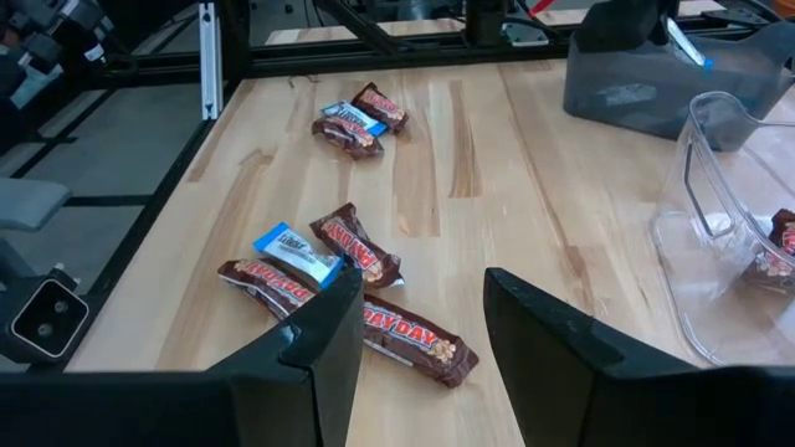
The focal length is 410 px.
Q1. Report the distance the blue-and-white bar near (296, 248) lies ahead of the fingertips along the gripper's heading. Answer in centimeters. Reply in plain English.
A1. About 20.0 cm along the axis.

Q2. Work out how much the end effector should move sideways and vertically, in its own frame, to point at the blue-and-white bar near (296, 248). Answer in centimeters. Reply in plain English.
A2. It's 9.0 cm to the left and 7.9 cm down.

